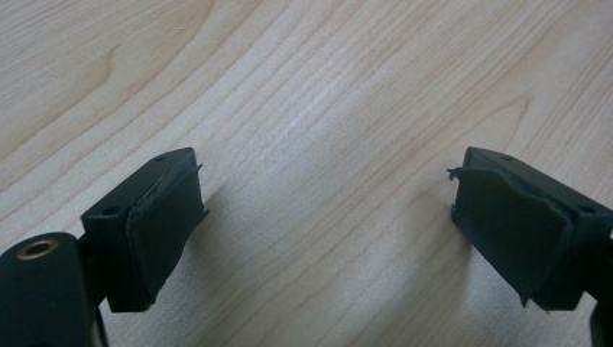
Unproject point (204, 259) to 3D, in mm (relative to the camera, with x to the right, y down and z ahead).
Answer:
(-30, 26, 92)

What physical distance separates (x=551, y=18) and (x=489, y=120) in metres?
0.066

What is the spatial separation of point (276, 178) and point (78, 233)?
64mm

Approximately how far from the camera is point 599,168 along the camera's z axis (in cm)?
10.5

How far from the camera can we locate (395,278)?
9.0cm

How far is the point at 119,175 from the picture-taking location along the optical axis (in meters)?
0.104

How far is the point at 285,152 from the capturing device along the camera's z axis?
0.107 m

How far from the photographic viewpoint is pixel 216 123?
0.367ft

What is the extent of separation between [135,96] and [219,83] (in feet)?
0.103

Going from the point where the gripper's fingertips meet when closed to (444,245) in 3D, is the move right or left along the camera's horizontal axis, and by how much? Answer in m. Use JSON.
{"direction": "right", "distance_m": 0.031}

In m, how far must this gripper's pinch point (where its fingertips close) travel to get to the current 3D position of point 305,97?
0.036

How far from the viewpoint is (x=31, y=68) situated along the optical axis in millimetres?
123

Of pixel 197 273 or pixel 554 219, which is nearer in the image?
pixel 554 219

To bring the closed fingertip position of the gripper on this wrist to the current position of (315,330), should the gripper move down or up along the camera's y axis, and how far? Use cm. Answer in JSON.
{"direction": "down", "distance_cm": 3.6}

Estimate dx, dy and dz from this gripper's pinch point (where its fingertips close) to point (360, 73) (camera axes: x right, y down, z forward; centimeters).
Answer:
(1.1, -4.5, 0.9)

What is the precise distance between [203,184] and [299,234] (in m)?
0.036

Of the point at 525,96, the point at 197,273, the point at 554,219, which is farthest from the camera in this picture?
the point at 525,96

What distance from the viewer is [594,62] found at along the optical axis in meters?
0.124

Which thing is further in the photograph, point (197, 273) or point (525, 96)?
point (525, 96)

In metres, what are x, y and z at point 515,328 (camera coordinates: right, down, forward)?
(0.057, 0.043, 0.085)

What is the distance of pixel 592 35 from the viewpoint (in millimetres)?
130

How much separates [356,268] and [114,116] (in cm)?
10.0

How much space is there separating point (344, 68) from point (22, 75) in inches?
4.95

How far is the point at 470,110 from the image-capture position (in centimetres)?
11.4

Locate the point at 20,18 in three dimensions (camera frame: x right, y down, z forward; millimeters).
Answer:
(-122, -67, 134)

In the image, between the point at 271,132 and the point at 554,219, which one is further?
the point at 271,132

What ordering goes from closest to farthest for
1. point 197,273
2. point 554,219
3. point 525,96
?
point 554,219, point 197,273, point 525,96
